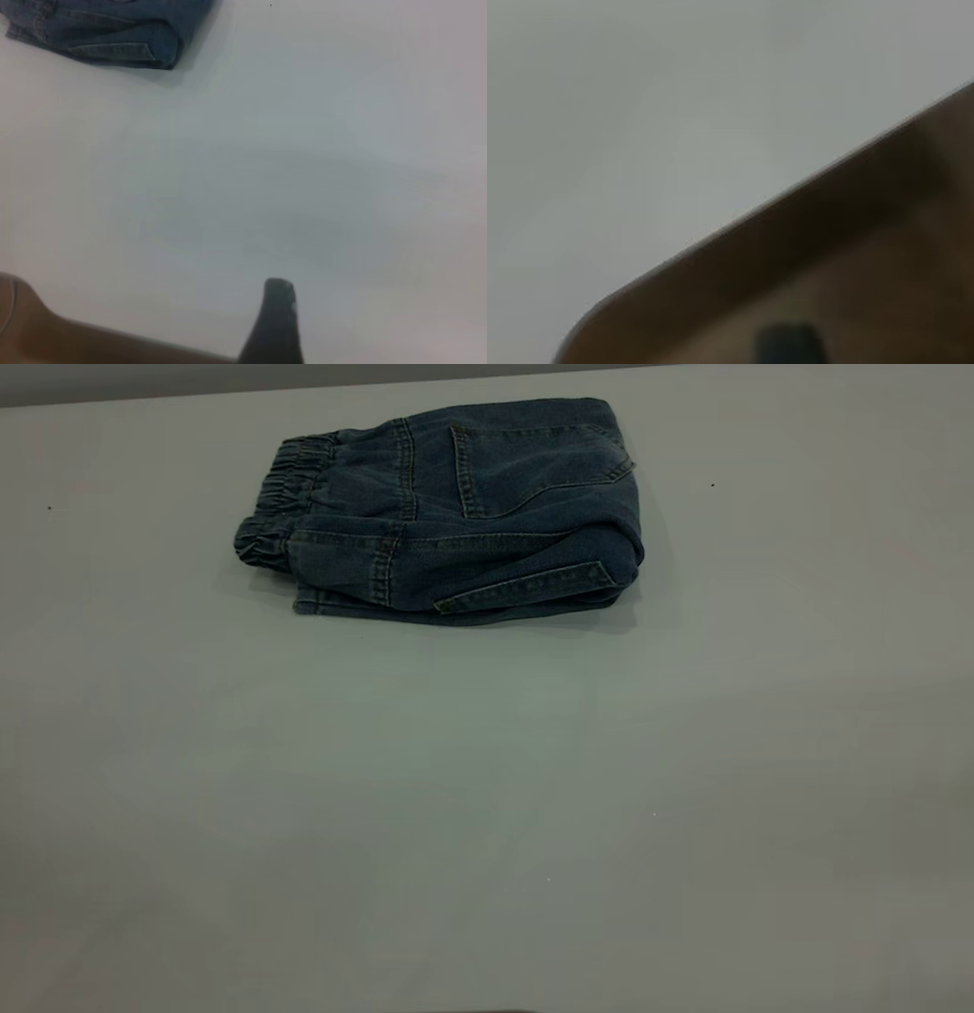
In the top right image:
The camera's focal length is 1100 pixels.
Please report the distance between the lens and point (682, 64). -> Depth: 39.1 centimetres.
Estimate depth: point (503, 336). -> That's 35.9 centimetres.
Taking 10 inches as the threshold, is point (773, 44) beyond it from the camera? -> Yes.
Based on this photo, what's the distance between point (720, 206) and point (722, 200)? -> I get 0.2 centimetres.
